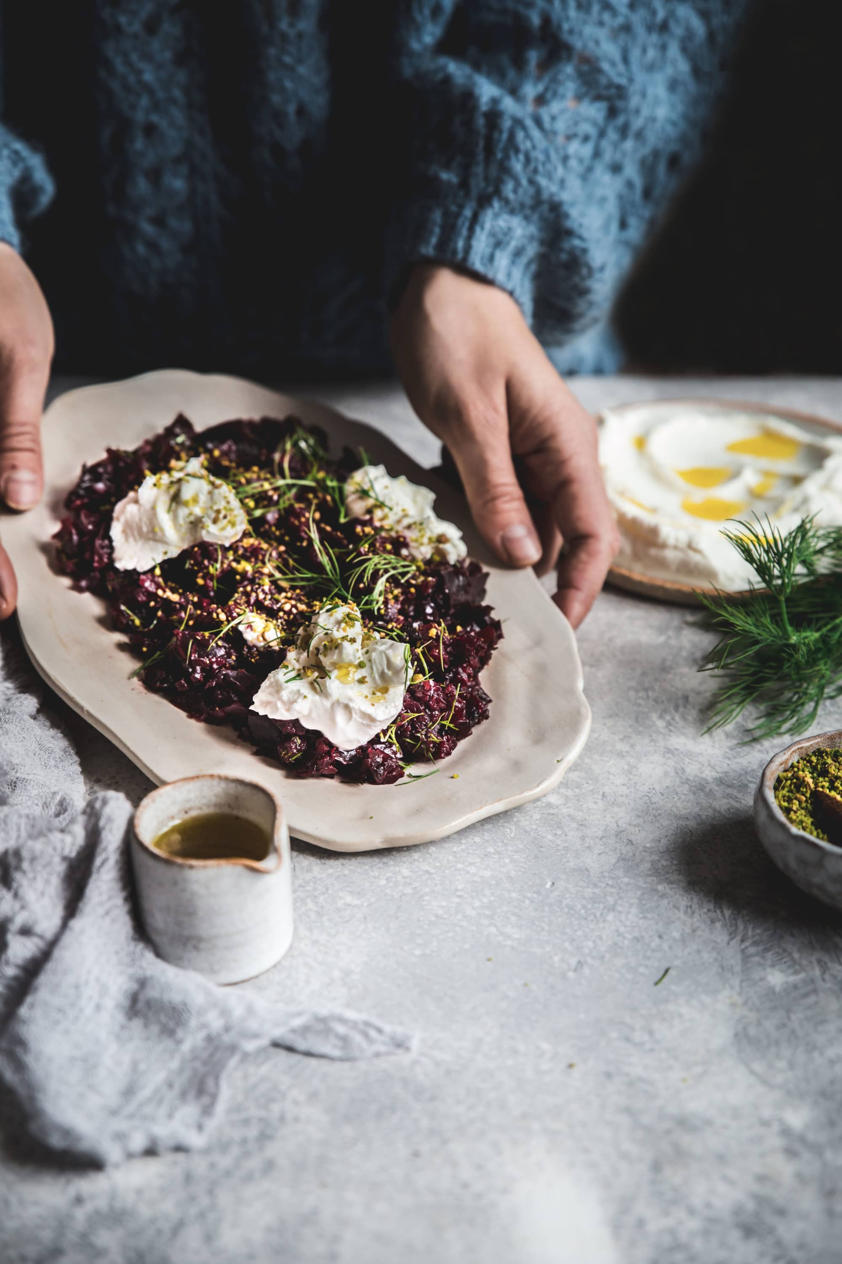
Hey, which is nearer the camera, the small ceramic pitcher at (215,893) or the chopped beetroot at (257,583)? That would be the small ceramic pitcher.
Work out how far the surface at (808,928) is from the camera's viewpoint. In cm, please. 58.3 cm.
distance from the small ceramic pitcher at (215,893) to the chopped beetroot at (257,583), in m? Close to 0.184 m.
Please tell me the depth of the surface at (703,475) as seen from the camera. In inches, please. The depth is 32.9 in.
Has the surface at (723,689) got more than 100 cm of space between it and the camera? No
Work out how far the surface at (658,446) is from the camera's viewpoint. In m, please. It's 0.847 m away.
